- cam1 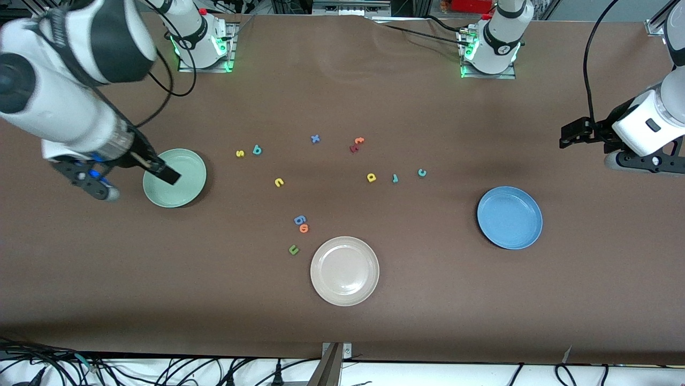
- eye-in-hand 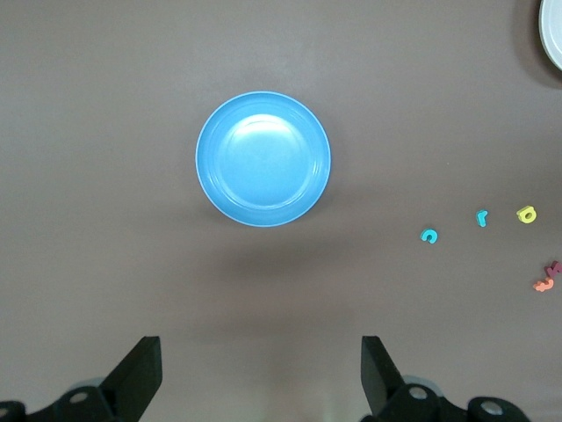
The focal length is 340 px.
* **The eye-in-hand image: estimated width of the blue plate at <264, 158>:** 199 mm
